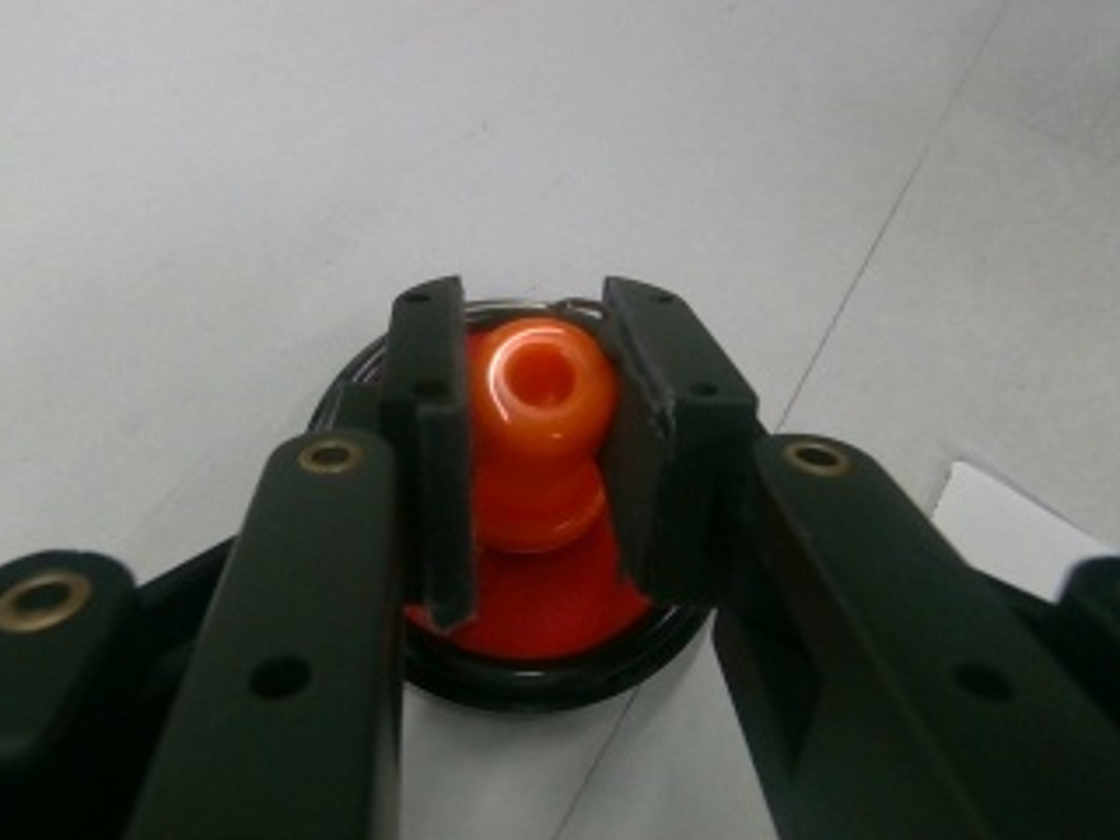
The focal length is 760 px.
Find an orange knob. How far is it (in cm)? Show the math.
Pixel: (544, 376)
Endpoints: (542, 320), (542, 551)
Size in the image = 551 - 320 = 231 px
True size ≈ 3.1 cm
Depth = focal length × true size / size in the image = 760 × 3.1 / 231 = 10.2 cm
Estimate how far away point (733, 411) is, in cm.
7.8
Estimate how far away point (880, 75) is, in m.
0.188
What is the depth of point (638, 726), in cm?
11.3
